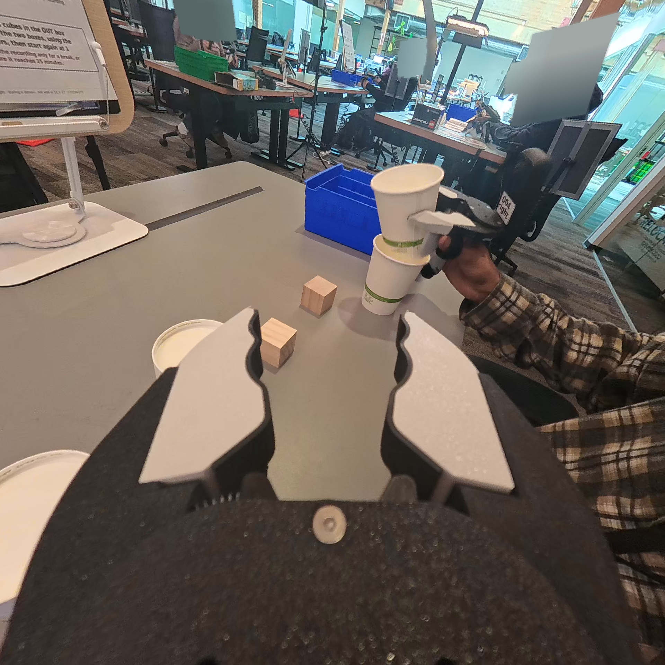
pixel (582, 222) depth (from camera) ... 409 cm
measured depth of pixel (604, 294) ... 255 cm
estimated 3D distance, pixel (228, 471) to pixel (439, 344) ... 8 cm
viewer distance to pixel (228, 471) ... 6 cm
more distant: pixel (567, 382) or pixel (439, 344) ... Pixel (567, 382)
